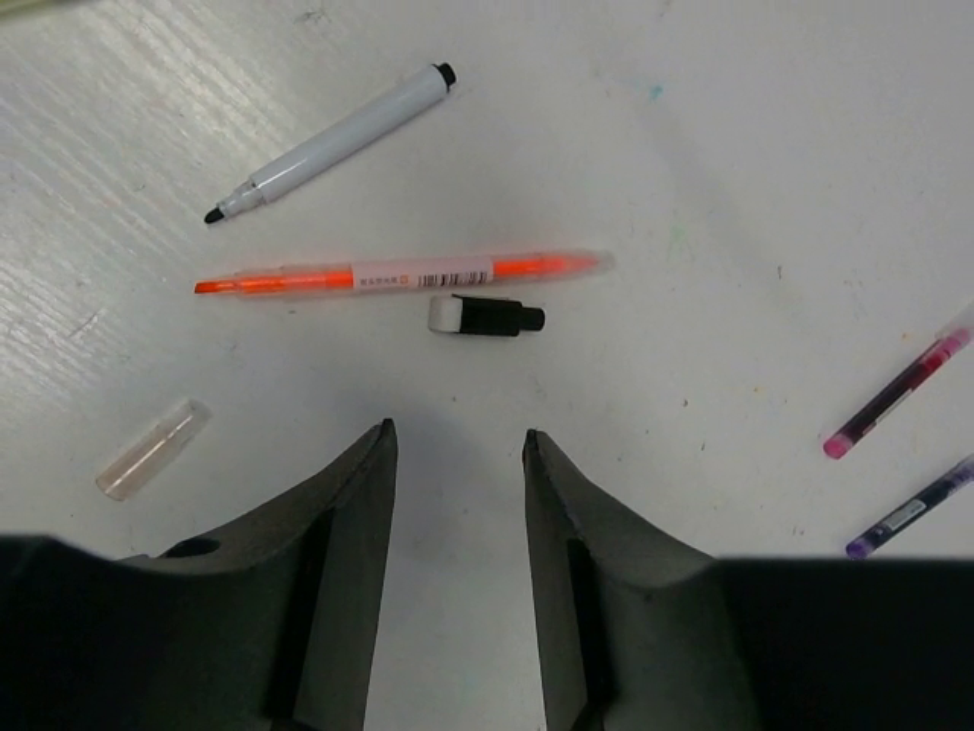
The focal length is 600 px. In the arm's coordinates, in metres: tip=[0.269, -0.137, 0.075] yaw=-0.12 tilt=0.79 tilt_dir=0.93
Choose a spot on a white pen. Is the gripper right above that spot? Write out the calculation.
White pen: at (428, 87)
Spot straight below the gripper: (383, 382)
Offset right in the image ≈ 0.015 m
Offset up in the image ≈ 0.096 m
Image right, in the arm's axes = (cos(yaw), sin(yaw)) = (cos(-0.12), sin(-0.12)) = (0.993, -0.120)
Image up, in the arm's axes = (-sin(yaw), cos(yaw)) = (0.120, 0.993)
Move = offset right · image right + offset up · image up = 0.015 · (0.993, -0.120) + 0.096 · (0.120, 0.993) = (0.026, 0.094) m
Target = tip + move = (0.269, -0.137) + (0.026, 0.094) = (0.295, -0.043) m
Length of the move = √(0.026² + 0.094²) = 0.098 m
Lined up (within 0.02 m)? 0.098 ≥ 0.02, so no
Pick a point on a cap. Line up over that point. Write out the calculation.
Cap: at (464, 316)
Spot straight below the gripper: (383, 382)
Offset right in the image ≈ 0.025 m
Offset up in the image ≈ 0.023 m
Image right, in the arm's axes = (cos(yaw), sin(yaw)) = (cos(-0.12), sin(-0.12)) = (0.993, -0.120)
Image up, in the arm's axes = (-sin(yaw), cos(yaw)) = (0.120, 0.993)
Move = offset right · image right + offset up · image up = 0.025 · (0.993, -0.120) + 0.023 · (0.120, 0.993) = (0.028, 0.020) m
Target = tip + move = (0.269, -0.137) + (0.028, 0.020) = (0.297, -0.117) m
Length of the move = √(0.028² + 0.020²) = 0.034 m
Lined up before the move (within 0.02 m)? 0.034 ≥ 0.02, so no
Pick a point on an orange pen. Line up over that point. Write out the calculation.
Orange pen: at (553, 265)
Spot straight below the gripper: (383, 382)
Offset right in the image ≈ 0.064 m
Offset up in the image ≈ 0.040 m
Image right, in the arm's axes = (cos(yaw), sin(yaw)) = (cos(-0.12), sin(-0.12)) = (0.993, -0.120)
Image up, in the arm's axes = (-sin(yaw), cos(yaw)) = (0.120, 0.993)
Move = offset right · image right + offset up · image up = 0.064 · (0.993, -0.120) + 0.040 · (0.120, 0.993) = (0.068, 0.032) m
Target = tip + move = (0.269, -0.137) + (0.068, 0.032) = (0.337, -0.105) m
Length of the move = √(0.068² + 0.032²) = 0.075 m
Lined up before the move (within 0.02 m)? 0.075 ≥ 0.02, so no
